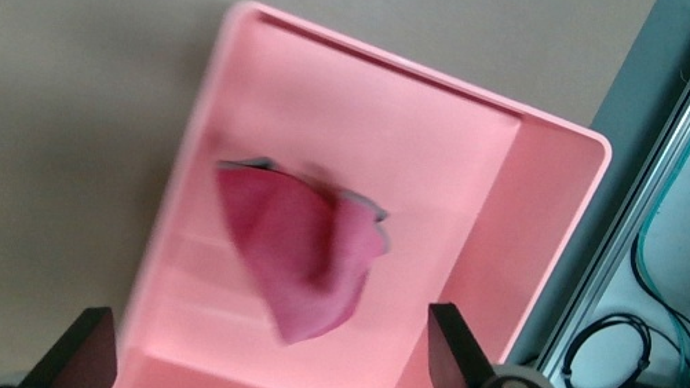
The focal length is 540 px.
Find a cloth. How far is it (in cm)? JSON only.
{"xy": [299, 248], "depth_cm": 37.2}
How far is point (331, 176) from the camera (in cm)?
41.4
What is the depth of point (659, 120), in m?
0.965
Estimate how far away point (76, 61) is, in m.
0.387
